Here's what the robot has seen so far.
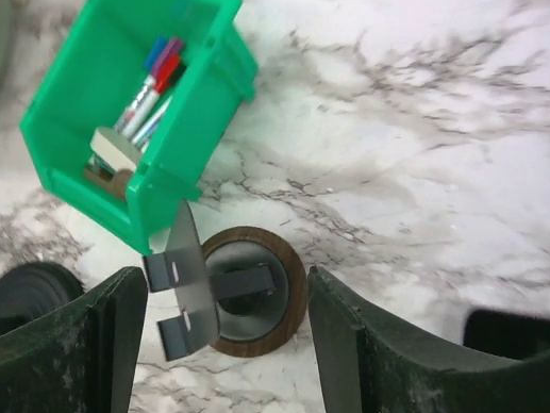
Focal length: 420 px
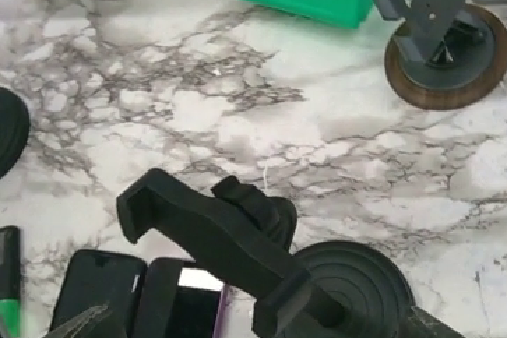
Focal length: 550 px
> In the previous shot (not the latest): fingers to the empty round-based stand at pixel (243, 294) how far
11.7 centimeters
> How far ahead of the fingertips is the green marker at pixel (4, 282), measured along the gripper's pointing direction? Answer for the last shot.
20.9 centimeters
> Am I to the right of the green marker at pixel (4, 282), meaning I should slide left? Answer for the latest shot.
Yes
